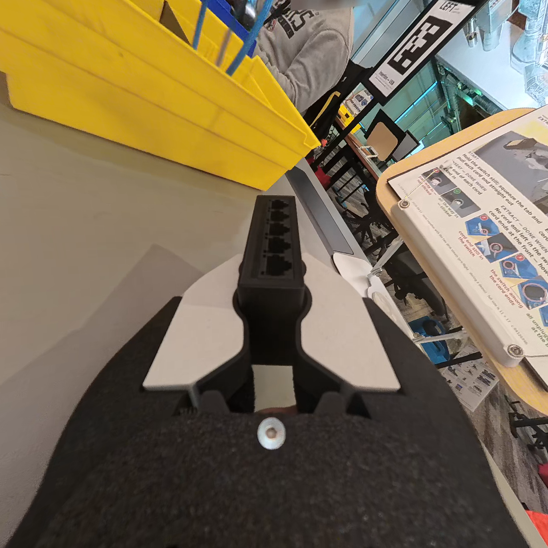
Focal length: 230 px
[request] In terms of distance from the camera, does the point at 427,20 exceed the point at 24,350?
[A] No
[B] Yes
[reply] [B] Yes
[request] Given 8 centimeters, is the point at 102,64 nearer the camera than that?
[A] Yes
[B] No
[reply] [B] No
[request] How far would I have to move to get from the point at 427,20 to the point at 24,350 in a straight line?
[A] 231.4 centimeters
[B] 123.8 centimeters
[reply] [B] 123.8 centimeters
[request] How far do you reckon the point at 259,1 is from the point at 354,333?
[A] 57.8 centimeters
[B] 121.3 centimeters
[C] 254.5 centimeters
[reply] [B] 121.3 centimeters
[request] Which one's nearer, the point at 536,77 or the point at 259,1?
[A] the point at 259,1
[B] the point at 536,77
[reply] [A] the point at 259,1
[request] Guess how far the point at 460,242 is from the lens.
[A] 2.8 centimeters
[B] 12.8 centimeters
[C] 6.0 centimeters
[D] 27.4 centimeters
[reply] [D] 27.4 centimeters
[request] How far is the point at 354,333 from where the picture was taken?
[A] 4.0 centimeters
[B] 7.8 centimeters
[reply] [B] 7.8 centimeters
